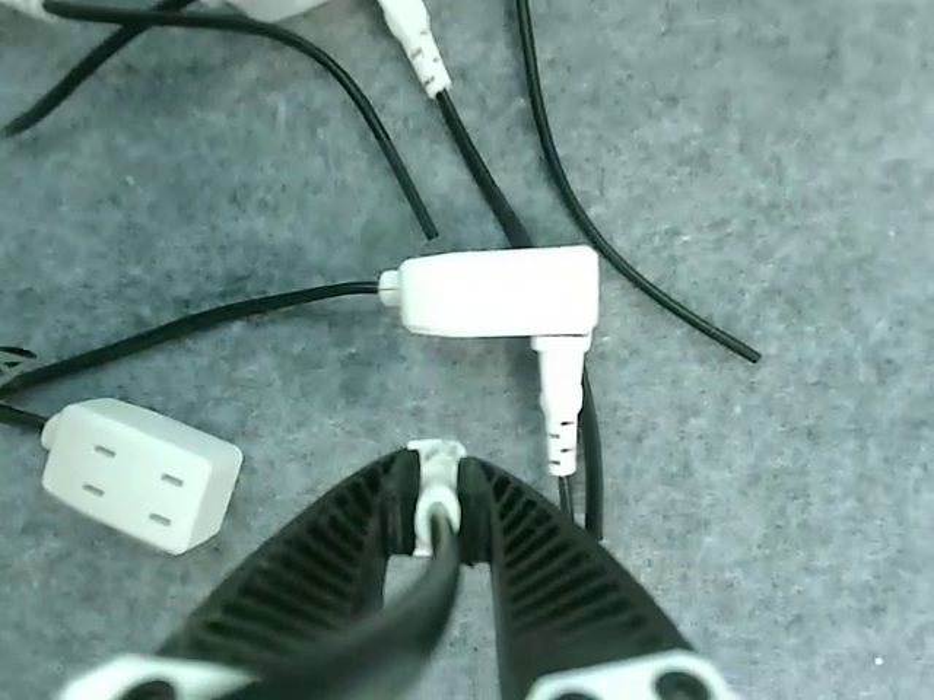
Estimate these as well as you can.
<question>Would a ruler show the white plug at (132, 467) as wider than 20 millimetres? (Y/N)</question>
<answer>Y</answer>
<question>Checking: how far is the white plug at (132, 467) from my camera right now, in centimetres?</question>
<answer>18.0</answer>
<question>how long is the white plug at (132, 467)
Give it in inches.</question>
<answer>2.3</answer>
